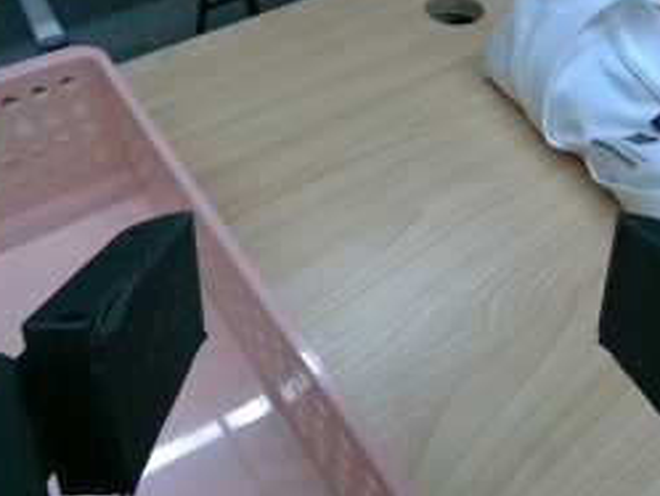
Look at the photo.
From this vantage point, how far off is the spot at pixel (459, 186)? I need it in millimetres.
It's roughly 349 millimetres from the lens.
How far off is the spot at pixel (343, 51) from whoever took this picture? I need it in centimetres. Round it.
44 centimetres from the camera.
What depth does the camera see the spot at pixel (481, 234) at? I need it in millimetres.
The camera is 326 millimetres from the spot at pixel (481, 234).
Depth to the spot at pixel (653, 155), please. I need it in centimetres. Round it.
Roughly 30 centimetres from the viewpoint.
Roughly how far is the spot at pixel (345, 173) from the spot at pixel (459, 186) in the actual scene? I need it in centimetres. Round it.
I get 7 centimetres.
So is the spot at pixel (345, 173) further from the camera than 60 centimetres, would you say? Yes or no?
No
